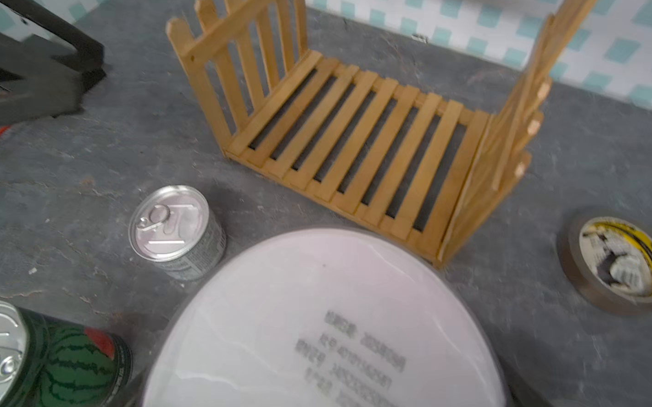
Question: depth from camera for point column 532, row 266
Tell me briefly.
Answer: 33.2cm, roughly.

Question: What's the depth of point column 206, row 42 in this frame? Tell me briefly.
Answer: About 29.5cm.

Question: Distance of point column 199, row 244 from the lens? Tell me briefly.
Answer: 29.1cm or so.

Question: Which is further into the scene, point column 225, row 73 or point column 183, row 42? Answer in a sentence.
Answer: Point column 225, row 73 sits farther back.

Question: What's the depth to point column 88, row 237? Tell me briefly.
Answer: 35.6cm or so.

